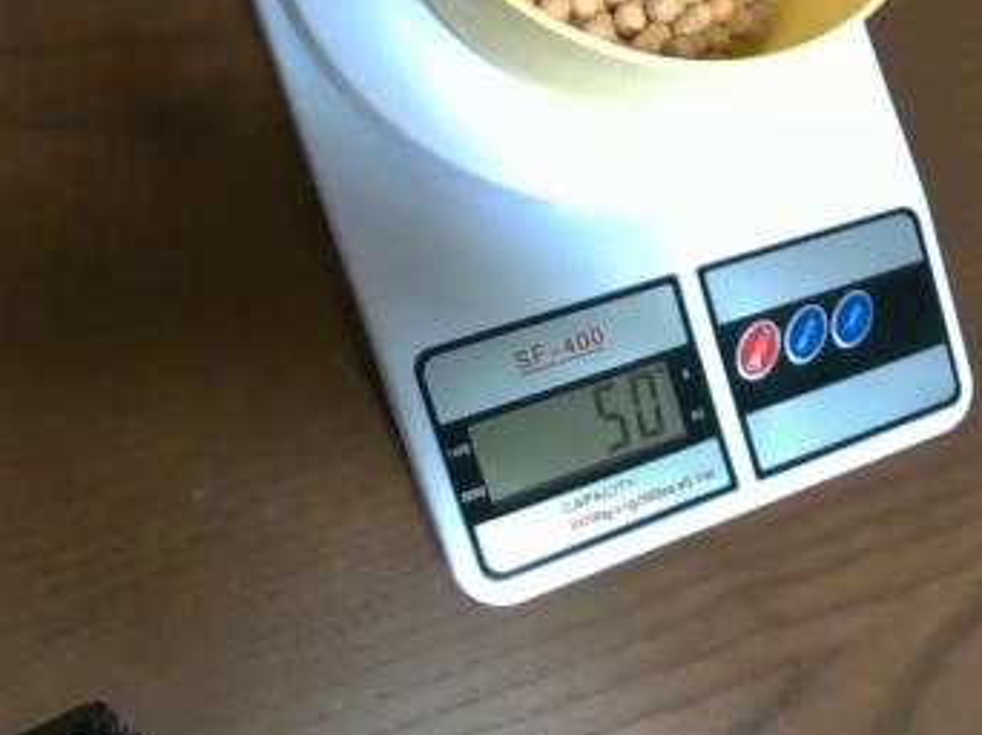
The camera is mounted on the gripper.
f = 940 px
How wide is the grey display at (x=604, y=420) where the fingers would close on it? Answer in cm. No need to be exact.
The grey display at (x=604, y=420): about 2 cm.
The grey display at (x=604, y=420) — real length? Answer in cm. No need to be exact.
Around 5 cm long.
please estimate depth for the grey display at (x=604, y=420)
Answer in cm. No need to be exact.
It's 22 cm away.
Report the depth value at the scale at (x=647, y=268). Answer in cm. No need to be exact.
Close to 23 cm.
